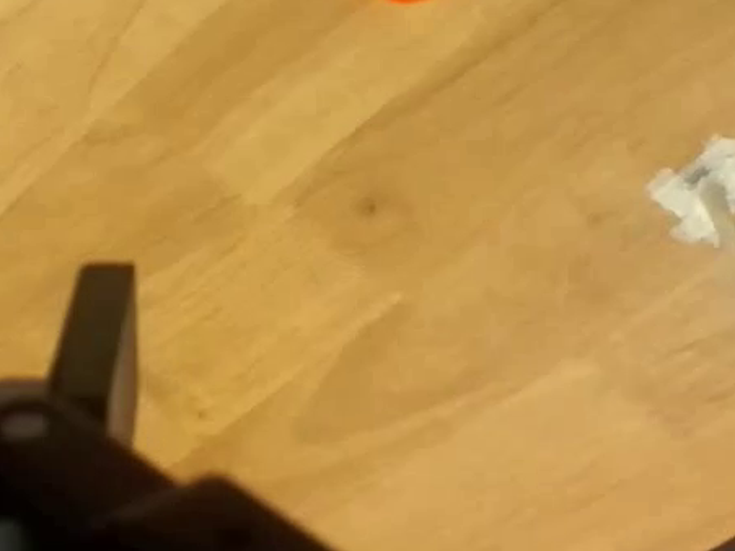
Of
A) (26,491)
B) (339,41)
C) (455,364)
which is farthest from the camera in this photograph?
(455,364)

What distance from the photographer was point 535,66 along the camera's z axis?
18.62 inches

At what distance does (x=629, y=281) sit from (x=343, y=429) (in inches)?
6.03

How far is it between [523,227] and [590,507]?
0.175 m

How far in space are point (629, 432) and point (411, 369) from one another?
0.109 meters

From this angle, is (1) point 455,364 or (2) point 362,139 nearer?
(2) point 362,139

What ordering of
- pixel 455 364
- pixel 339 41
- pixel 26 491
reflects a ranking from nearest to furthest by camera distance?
pixel 26 491 → pixel 339 41 → pixel 455 364

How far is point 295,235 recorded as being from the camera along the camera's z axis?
51.9 cm

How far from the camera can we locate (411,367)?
1.852 ft

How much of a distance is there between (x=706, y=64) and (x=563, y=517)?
0.832 ft

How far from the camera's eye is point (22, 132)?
484mm

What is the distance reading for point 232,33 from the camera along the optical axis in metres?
0.461

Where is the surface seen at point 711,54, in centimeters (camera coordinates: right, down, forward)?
(13.1, -8.6, 47.3)

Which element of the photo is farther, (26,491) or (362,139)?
(362,139)

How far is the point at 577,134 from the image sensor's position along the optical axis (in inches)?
19.40

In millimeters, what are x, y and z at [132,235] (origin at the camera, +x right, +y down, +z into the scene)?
(-103, -17, 517)

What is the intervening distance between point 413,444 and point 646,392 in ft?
0.364

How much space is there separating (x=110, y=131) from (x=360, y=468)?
219mm

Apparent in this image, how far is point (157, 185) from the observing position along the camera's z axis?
1.645 feet

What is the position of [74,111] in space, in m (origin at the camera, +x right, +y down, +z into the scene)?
(-0.121, -0.067, 0.480)

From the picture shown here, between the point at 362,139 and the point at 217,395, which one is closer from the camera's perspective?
the point at 362,139

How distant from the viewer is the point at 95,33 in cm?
45.9

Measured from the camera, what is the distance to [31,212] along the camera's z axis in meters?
0.509
